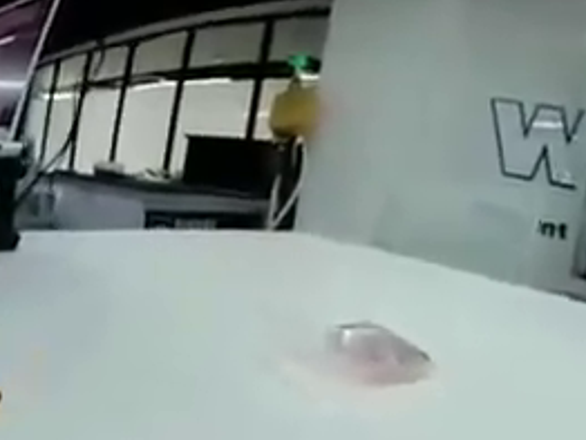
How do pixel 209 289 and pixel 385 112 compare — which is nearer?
pixel 209 289

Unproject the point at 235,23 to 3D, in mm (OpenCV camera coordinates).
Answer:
(-528, -1852, 4136)

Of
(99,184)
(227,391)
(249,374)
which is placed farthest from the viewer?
(99,184)

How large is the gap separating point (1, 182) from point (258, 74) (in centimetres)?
347.4

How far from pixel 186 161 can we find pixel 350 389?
386.2 centimetres

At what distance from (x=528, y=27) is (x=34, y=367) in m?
2.962

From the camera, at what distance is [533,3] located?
2.401m

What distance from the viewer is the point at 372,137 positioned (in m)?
2.853

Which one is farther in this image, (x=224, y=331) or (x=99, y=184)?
(x=99, y=184)

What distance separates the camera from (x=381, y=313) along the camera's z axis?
20.19 inches

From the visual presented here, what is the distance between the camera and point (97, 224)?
2384 millimetres

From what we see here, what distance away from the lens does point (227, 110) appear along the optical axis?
4.144 metres

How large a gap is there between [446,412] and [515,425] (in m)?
0.048

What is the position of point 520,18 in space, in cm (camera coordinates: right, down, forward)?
(134.5, -126.1, 244.8)

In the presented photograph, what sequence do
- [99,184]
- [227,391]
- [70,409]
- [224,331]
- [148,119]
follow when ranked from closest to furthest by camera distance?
1. [70,409]
2. [227,391]
3. [224,331]
4. [99,184]
5. [148,119]

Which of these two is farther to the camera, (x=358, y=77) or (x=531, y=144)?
(x=358, y=77)

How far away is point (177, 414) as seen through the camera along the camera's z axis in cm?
22.5

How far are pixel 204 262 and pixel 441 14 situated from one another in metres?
2.610

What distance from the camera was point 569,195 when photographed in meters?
2.312

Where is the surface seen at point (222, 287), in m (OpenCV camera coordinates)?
(-0.080, 0.075, 0.527)

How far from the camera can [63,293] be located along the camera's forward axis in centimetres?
40.0

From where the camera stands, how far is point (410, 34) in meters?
2.742

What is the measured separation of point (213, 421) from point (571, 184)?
2.636m
